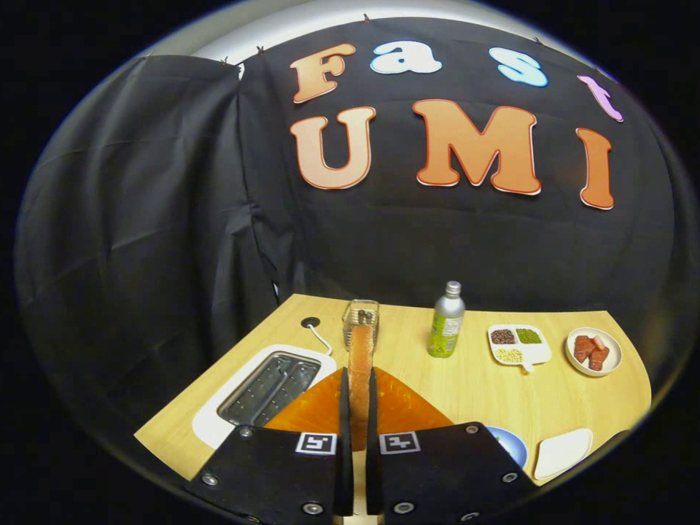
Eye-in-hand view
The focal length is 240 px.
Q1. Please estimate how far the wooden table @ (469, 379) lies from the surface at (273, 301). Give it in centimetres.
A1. 86.3cm

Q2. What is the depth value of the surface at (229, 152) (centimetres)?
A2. 74.8cm

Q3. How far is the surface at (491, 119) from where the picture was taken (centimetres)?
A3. 44.3cm

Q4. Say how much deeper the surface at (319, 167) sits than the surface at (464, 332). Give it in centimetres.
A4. 22.6cm

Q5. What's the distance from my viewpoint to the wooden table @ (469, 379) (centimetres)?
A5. 37.7cm

